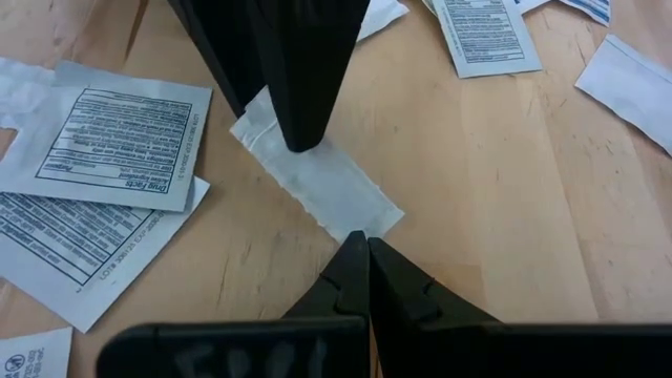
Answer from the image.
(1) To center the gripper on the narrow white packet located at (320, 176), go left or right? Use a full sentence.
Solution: From the hand's current position, the narrow white packet located at (320, 176) is to the left.
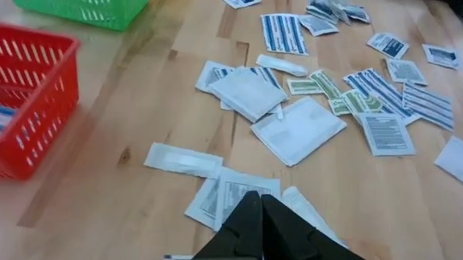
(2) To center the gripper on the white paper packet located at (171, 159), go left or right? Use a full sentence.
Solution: From the hand's current position, the white paper packet located at (171, 159) is to the left.
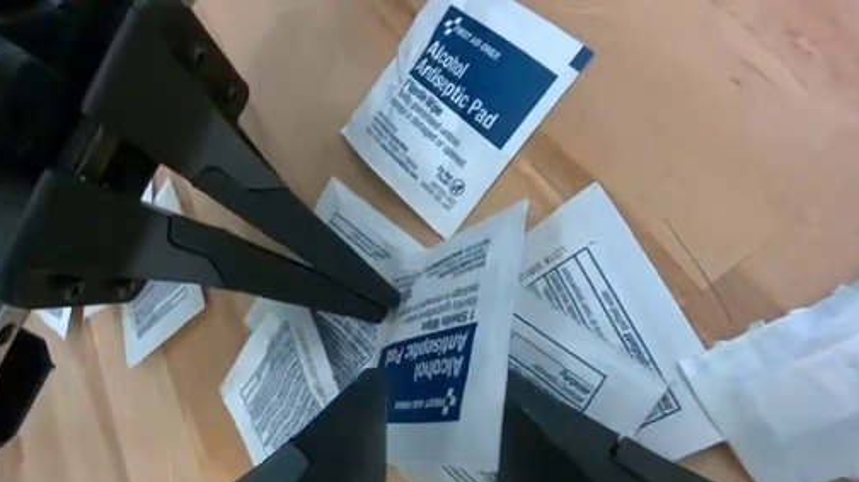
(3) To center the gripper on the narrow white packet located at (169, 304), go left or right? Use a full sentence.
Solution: From the hand's current position, the narrow white packet located at (169, 304) is to the left.
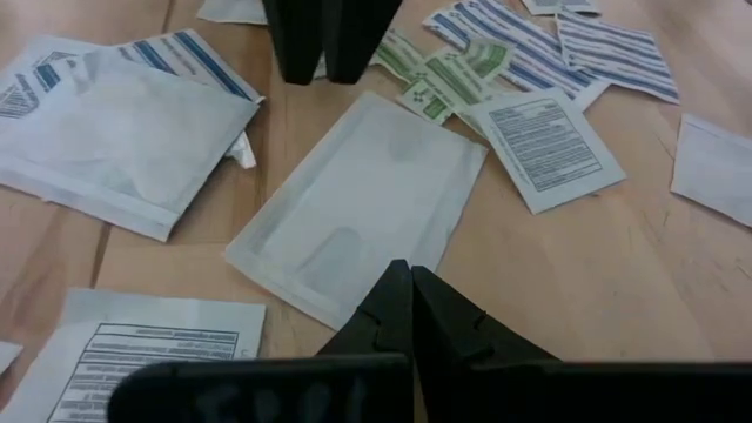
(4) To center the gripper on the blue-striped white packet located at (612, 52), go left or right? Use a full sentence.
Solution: From the hand's current position, the blue-striped white packet located at (612, 52) is to the right.
